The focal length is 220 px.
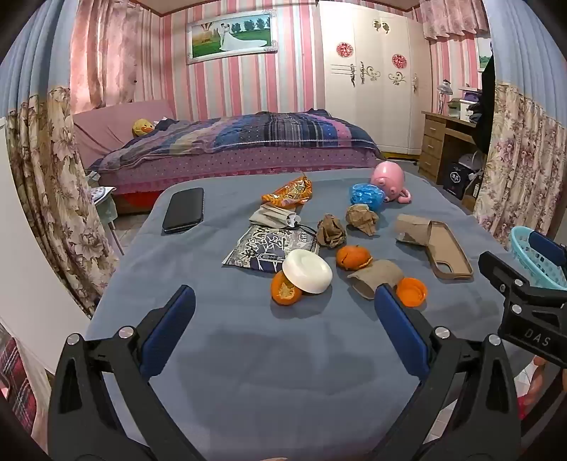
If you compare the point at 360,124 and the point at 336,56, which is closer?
the point at 336,56

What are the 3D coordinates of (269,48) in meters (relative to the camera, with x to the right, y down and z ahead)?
(-0.191, -2.482, 2.314)

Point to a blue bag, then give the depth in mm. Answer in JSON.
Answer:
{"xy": [366, 195], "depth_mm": 369}

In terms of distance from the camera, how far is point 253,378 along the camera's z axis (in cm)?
16.2

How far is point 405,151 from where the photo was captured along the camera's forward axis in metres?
2.55

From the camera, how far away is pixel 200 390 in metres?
0.15

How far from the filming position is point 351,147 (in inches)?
48.04

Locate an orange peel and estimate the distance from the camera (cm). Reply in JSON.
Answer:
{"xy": [285, 289], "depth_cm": 22.9}

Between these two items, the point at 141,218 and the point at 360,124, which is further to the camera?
the point at 360,124

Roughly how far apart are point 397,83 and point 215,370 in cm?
312.3

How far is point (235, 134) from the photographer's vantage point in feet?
4.14

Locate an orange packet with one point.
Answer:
(289, 193)

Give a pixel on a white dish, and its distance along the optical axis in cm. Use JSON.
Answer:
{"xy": [307, 271], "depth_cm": 23.8}

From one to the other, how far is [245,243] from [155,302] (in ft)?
0.51

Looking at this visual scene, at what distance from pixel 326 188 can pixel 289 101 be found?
287.7 centimetres

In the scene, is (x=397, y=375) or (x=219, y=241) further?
(x=219, y=241)

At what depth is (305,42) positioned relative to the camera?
2.28 metres

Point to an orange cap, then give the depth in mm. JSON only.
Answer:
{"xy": [411, 291], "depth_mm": 228}

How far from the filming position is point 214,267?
0.29 m

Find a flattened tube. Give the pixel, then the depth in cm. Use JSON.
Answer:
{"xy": [375, 278], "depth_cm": 22.4}

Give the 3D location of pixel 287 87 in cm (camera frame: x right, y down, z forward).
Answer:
(5.8, -196.9, 267.9)

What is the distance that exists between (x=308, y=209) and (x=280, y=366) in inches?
11.74

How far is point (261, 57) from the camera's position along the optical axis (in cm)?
241.3
